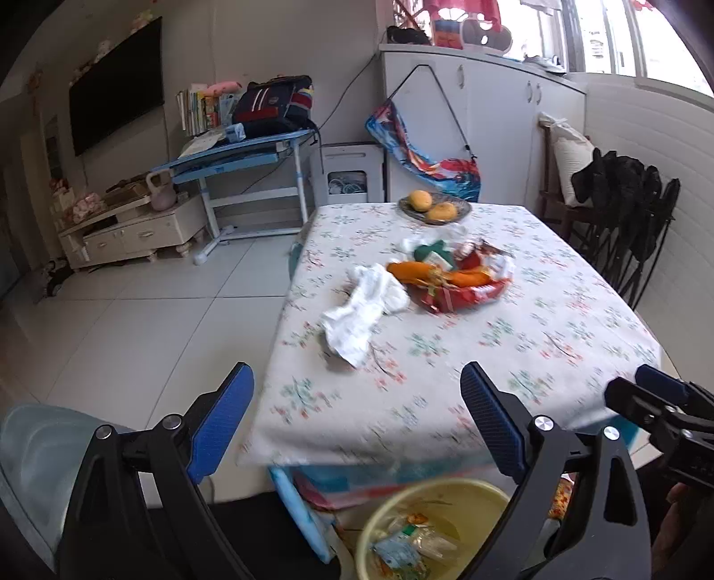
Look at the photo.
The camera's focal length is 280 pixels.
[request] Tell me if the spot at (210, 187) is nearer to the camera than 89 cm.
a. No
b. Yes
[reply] a
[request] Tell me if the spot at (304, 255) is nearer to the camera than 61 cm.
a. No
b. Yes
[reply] b
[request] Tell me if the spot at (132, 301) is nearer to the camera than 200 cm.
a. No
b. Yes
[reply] b
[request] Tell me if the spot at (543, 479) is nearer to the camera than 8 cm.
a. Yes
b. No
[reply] a
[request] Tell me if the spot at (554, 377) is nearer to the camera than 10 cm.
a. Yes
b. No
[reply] b
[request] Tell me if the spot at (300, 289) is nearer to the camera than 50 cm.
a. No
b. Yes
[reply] b
